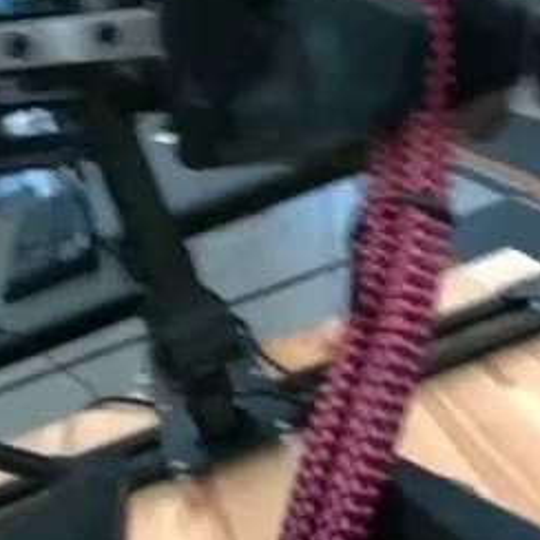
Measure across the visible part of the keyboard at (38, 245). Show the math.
Physical size ≈ 14.8 cm
Edges: (9, 257), (90, 226)
Size in pixels = √((90 - 9)² + (257 - 226)²) = 87 px
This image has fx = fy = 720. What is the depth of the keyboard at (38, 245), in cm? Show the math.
Distance from the camera = focal length × physical size / size in pixels = 720 × 14.8 / 87 = 122.5 cm
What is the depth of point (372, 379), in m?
0.10
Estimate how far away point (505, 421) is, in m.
0.63
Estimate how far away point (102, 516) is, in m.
0.08
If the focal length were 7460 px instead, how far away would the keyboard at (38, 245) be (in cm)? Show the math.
Distance from the camera = focal length × physical size / size in pixels = 7460 × 14.8 / 87 = 1269.1 cm
